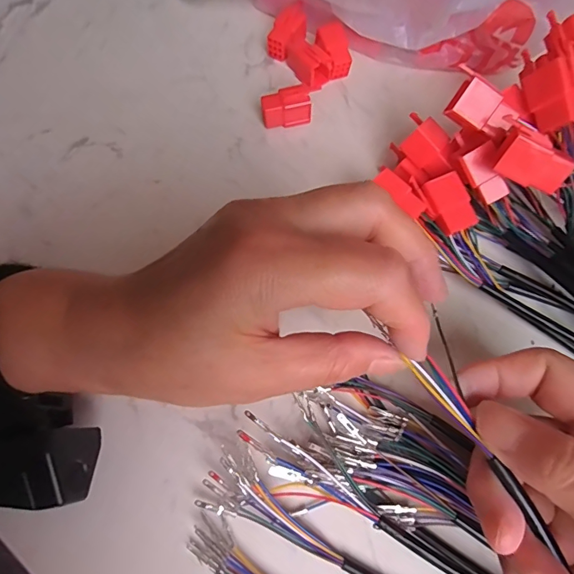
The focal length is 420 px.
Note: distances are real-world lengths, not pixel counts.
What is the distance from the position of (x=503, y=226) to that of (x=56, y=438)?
23.9 centimetres

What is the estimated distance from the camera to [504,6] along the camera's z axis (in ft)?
0.780

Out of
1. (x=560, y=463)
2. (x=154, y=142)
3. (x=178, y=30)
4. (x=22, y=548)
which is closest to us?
(x=560, y=463)

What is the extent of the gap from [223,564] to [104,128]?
0.262 metres

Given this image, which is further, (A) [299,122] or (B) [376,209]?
(A) [299,122]

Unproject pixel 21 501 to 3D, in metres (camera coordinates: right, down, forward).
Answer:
(-0.104, 0.084, 0.163)

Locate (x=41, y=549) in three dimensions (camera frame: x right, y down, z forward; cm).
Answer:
(-10.8, 11.5, 18.4)

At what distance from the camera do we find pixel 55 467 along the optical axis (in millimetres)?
161

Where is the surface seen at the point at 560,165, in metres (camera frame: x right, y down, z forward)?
(0.122, -0.054, 0.187)

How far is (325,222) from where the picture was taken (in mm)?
140

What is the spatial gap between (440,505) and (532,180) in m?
0.152

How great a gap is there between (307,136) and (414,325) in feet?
0.590

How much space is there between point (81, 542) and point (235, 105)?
0.264m

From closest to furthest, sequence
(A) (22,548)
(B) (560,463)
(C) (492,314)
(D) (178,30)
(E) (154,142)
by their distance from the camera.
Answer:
(B) (560,463), (A) (22,548), (C) (492,314), (E) (154,142), (D) (178,30)

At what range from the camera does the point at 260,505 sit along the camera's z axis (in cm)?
18.9

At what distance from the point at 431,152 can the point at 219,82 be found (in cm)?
15.8

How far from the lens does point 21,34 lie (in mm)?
311

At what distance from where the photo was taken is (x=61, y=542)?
0.612 feet

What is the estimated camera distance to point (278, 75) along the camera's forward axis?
30.1 centimetres

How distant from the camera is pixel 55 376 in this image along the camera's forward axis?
0.152 meters

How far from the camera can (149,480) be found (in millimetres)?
198

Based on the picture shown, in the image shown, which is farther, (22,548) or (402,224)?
(22,548)

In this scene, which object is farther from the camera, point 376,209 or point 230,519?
point 230,519
